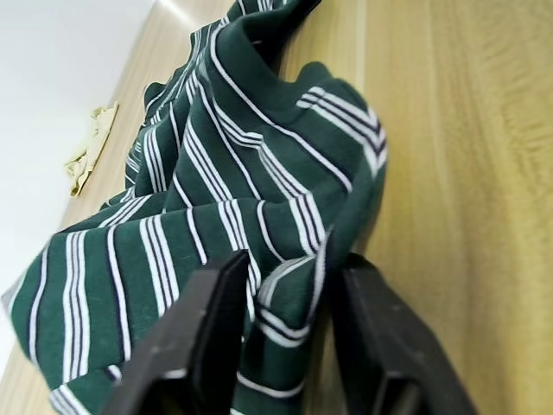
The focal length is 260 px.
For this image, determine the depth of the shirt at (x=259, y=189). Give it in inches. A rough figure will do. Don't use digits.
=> five inches
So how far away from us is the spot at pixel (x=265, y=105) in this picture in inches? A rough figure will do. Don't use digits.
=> five inches
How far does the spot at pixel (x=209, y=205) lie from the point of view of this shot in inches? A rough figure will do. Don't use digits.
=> five inches
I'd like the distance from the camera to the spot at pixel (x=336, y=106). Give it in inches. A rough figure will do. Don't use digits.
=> four inches
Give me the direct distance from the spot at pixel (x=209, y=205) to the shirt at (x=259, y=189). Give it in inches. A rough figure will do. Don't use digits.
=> one inch
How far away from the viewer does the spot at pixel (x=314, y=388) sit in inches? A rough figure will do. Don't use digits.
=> three inches
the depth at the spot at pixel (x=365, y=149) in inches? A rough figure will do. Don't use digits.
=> four inches
